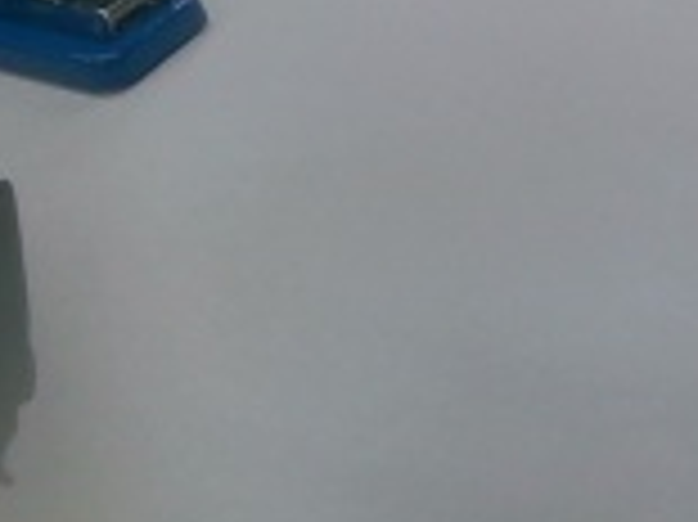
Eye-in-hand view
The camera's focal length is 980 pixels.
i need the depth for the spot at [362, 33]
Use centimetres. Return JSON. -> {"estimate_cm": 28.8}
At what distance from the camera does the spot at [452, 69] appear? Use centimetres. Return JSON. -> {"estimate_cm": 27.0}
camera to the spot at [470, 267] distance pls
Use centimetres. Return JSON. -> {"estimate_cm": 21.5}
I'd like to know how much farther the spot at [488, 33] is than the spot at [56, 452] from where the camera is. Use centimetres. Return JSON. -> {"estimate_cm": 9.3}
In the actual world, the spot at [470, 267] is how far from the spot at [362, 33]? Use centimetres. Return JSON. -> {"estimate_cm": 10.3}
